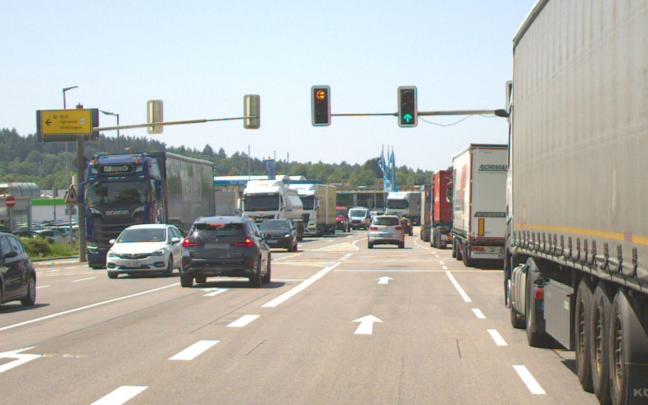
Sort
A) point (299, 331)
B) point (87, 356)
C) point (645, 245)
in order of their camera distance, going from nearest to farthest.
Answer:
1. point (645, 245)
2. point (87, 356)
3. point (299, 331)

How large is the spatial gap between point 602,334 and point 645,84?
4.04 m

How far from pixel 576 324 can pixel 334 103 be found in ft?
139

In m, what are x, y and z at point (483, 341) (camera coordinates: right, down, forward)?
(2.01, 1.75, 22.42)

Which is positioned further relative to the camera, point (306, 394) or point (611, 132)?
point (306, 394)

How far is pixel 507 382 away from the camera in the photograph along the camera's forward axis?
16.8 m

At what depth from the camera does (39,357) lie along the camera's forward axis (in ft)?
62.5

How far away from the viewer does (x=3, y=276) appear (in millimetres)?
30821

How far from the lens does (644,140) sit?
40.3 ft

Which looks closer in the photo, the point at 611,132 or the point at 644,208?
the point at 644,208

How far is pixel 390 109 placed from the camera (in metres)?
60.0

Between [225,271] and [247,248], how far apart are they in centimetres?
82

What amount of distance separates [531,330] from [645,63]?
12.8 metres

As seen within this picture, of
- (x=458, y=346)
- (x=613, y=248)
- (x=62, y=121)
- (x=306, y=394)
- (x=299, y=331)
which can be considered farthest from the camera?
(x=62, y=121)

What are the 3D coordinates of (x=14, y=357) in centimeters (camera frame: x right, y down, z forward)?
(-330, 165, 1899)

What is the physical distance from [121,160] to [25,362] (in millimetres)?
44333

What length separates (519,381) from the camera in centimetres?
1687

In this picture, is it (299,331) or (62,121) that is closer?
(299,331)

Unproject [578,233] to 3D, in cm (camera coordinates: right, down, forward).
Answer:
(247, 30, 1720)

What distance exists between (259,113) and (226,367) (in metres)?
52.5

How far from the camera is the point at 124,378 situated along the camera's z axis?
16.7 meters

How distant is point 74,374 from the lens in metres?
17.1

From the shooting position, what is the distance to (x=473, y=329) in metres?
24.7
